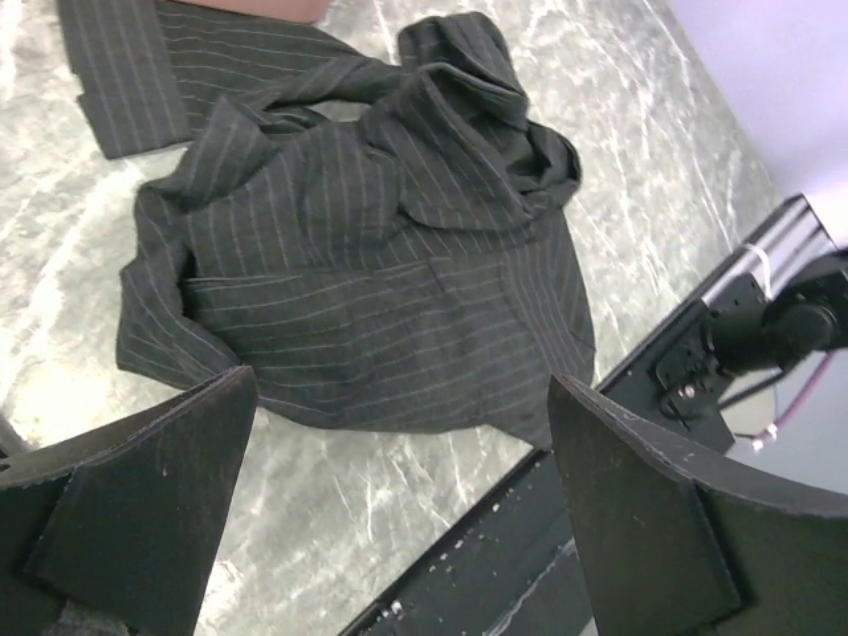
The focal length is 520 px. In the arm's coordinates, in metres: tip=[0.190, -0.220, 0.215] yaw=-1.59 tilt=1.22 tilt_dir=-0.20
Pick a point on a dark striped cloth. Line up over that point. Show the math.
Dark striped cloth: at (358, 252)
Going straight down, the gripper lands at: (274, 432)
Error right in the image ≈ 0.039 m
Error up in the image ≈ 0.117 m
Image right, in the arm's axes = (cos(yaw), sin(yaw)) = (cos(-1.59), sin(-1.59)) = (-0.019, -1.000)
Image up, in the arm's axes = (-sin(yaw), cos(yaw)) = (1.000, -0.019)
Move = error right * image right + error up * image up = 0.039 * (-0.019, -1.000) + 0.117 * (1.000, -0.019) = (0.116, -0.041) m
Goal = tip + move = (0.190, -0.220) + (0.116, -0.041) = (0.306, -0.261) m
Distance to move = sqrt(0.116^2 + (-0.041)^2) = 0.123 m
Lined up to begin with (within 0.02 m)? 0.123 >= 0.02, so no
